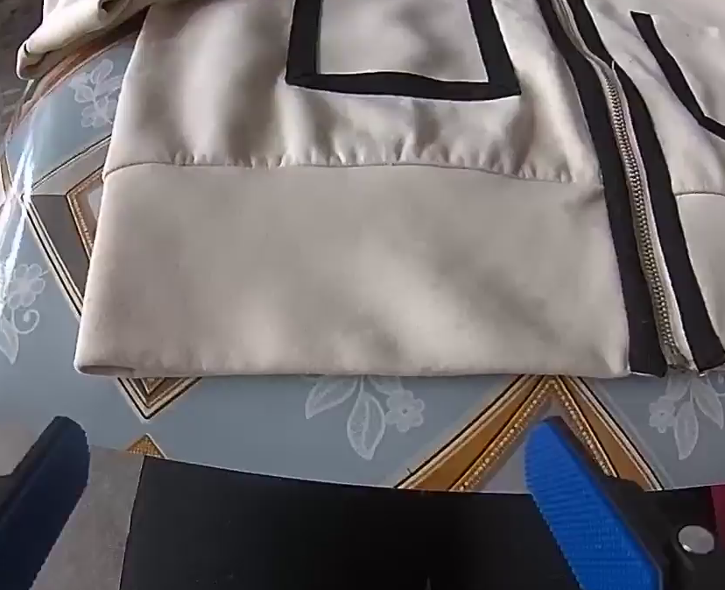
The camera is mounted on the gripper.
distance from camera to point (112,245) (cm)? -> 17.6 centimeters
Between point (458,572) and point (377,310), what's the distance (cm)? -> 14.1 centimeters
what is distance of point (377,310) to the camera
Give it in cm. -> 17.4 centimeters
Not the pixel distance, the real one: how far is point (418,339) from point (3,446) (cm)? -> 66.7 centimeters
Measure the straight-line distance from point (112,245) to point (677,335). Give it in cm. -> 20.9 centimeters
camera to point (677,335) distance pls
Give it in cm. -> 17.6 centimeters
